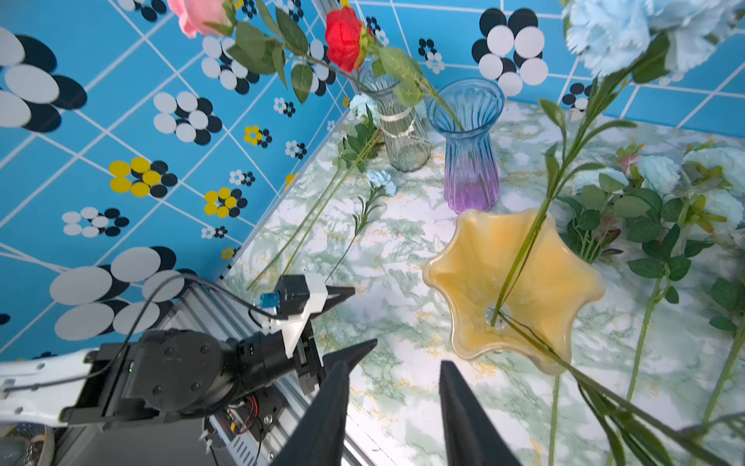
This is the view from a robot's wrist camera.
Question: If every pixel's x is replaced by image width minus x, does the red rose seen at x=342, y=23 then sit to the right or left of the yellow vase?
Answer: right

Question: If a box is put right beside the red rose seen at x=342, y=23 on its right-hand side in the picture, is it horizontally closer to the yellow vase than the red rose seen at x=342, y=23 is?
Answer: yes

Question: Suppose the gripper picks items starting from the bottom of the frame and working up. Which of the yellow vase or the red rose seen at x=342, y=23 does it pick first?
Answer: the yellow vase

Question: In image coordinates where y increases downward, which object has the bigger y value: the red rose seen at x=342, y=23 or the yellow vase?
Answer: the yellow vase

